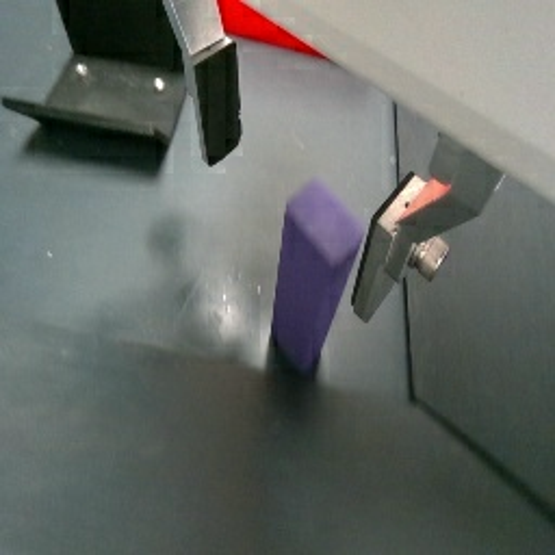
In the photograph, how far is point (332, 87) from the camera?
352mm

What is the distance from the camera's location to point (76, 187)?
27.5 centimetres

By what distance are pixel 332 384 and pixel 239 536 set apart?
11.8 centimetres

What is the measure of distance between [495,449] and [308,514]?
0.364 feet

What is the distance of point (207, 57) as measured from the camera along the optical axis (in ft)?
0.471

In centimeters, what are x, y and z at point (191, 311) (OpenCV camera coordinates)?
(-5.6, 1.8, 23.8)

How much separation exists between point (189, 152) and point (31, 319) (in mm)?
156

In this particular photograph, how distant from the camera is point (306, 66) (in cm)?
36.4

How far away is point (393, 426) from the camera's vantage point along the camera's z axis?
0.188 meters

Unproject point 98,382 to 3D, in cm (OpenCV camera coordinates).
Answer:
(-8.9, 4.1, 17.3)

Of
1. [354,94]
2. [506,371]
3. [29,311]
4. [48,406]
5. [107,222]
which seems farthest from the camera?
[354,94]

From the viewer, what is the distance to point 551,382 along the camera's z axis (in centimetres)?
16.6

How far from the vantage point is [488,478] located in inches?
6.46

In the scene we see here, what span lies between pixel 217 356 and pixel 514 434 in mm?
170

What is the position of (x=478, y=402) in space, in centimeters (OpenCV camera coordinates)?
(11.5, 5.2, 18.7)

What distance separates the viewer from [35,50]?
34.3 centimetres

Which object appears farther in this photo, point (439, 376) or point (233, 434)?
point (439, 376)

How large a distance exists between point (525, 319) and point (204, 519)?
0.182 meters

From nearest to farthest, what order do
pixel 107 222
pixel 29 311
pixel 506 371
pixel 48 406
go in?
pixel 48 406, pixel 506 371, pixel 29 311, pixel 107 222

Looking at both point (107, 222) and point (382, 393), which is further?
point (107, 222)

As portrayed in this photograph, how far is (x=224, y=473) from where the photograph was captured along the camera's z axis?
13.7cm

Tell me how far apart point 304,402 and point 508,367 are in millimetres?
112

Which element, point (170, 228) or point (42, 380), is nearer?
point (42, 380)
